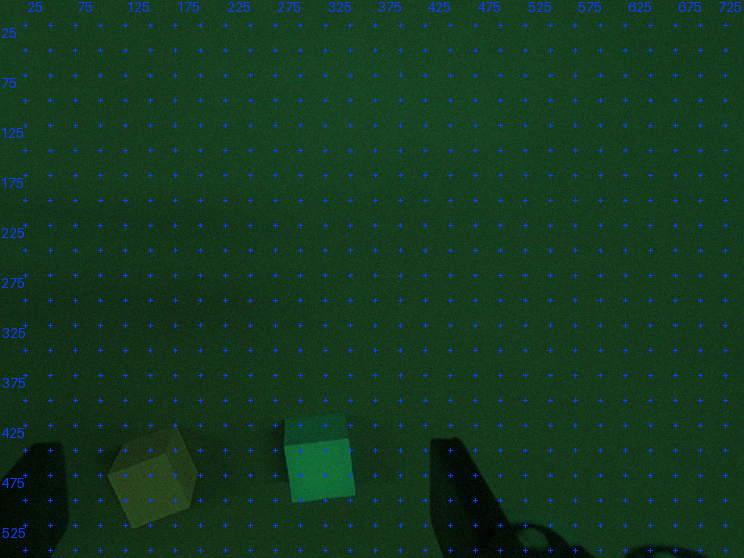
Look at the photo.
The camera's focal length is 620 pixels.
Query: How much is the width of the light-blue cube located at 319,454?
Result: roughly 6.3 centimetres
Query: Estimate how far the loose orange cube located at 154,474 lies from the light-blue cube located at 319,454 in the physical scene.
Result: roughly 15.4 centimetres
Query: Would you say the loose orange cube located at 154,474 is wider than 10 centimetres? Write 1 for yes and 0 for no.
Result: 0
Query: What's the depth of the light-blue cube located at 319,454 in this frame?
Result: roughly 57.7 centimetres
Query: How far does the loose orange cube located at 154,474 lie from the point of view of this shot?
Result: roughly 57.3 centimetres
